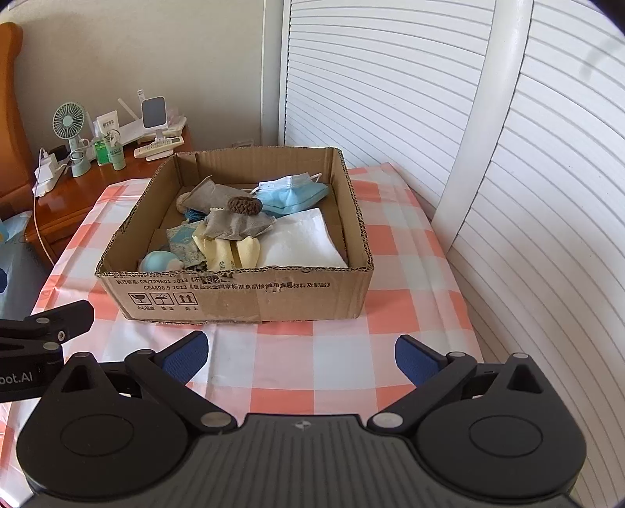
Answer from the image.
**I want the depth gap: how far behind the spot at pixel (390,304) is the spot at pixel (420,74) in inches?**
Depth difference is 2.6 inches.

**Would you say the spot at pixel (408,29) sits under 8 inches away from the camera?**
no

**I need to know: is the spot at pixel (193,62) nearer the camera than the spot at pixel (428,117) is?**
no

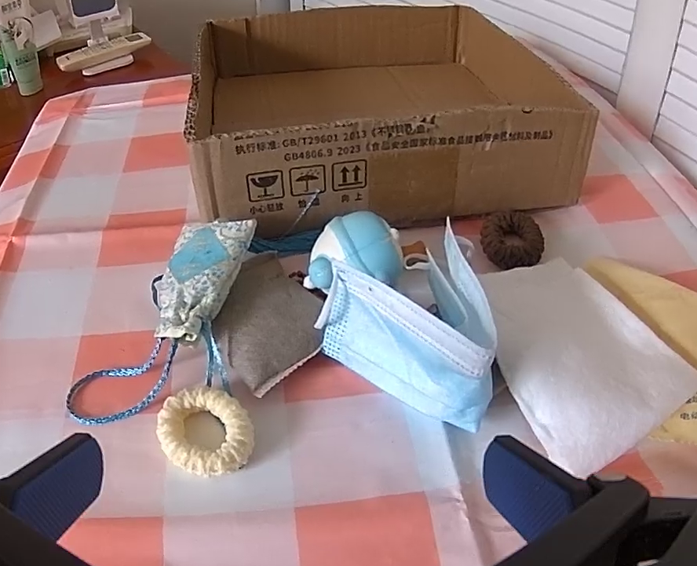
**Would you say the spot at pixel (311,458) sits under 5 inches away from the camera?**
no

**I need to know: is the spot at pixel (264,407) nearer the camera than the spot at pixel (482,334) is?**
no

